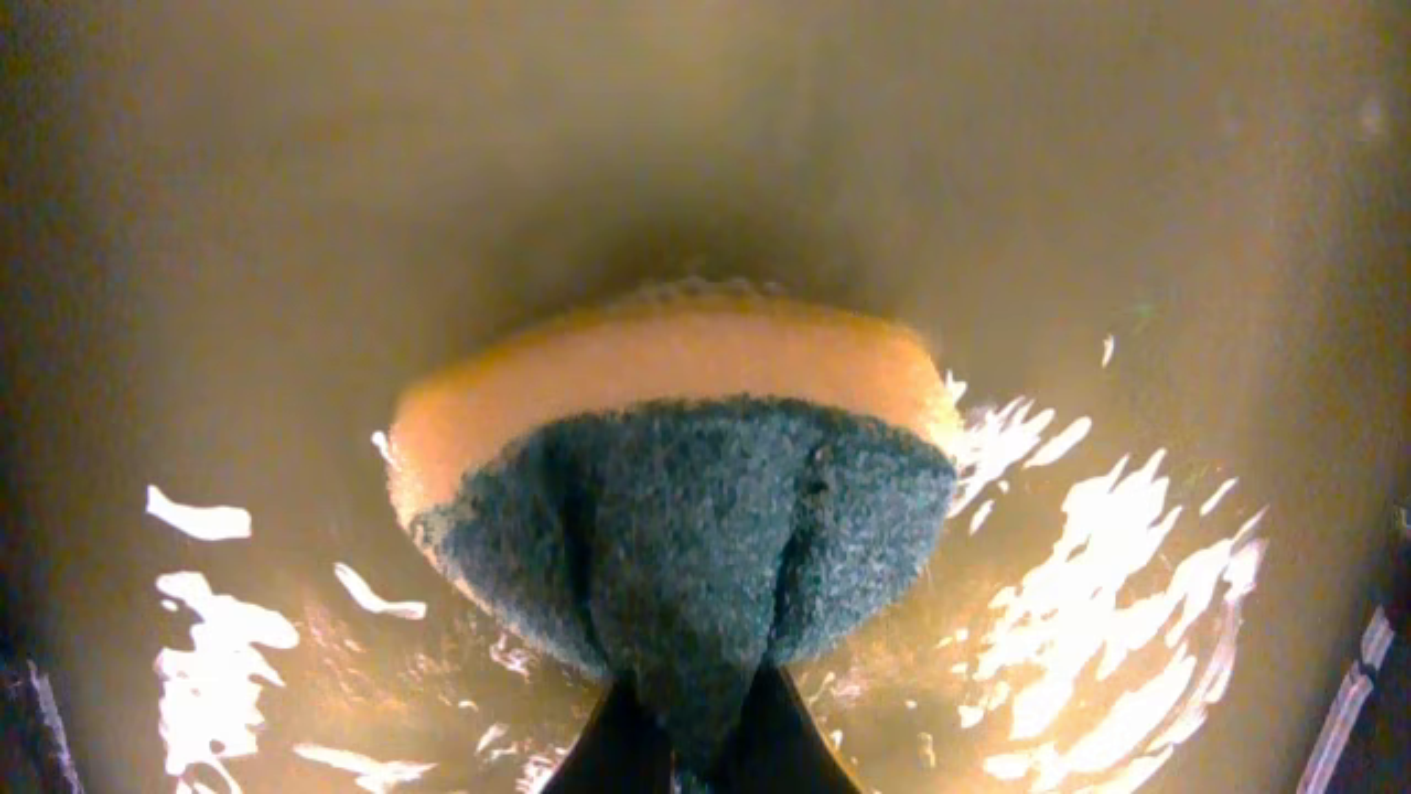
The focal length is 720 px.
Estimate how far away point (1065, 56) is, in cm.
7.3
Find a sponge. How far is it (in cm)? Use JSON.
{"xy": [673, 470], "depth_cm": 7.1}
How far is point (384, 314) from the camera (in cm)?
7.8
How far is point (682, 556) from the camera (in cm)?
7.3
